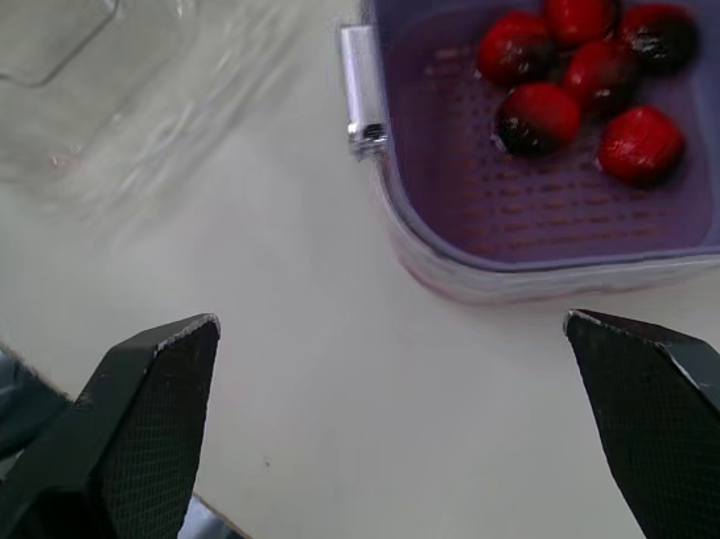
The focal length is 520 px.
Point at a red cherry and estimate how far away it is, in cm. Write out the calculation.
Position in the image: (642, 147)
Opposite edges: (607, 127), (675, 166)
Apparent size = sqrt((675 - 607)^2 + (166 - 127)^2) = 78 px
Physical size ≈ 3.2 cm
Distance from the camera = focal length * physical size / apparent size = 520 * 3.2 / 78 = 21.3 cm
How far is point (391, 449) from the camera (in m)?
0.215
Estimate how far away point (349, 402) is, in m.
0.220
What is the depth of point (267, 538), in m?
0.213
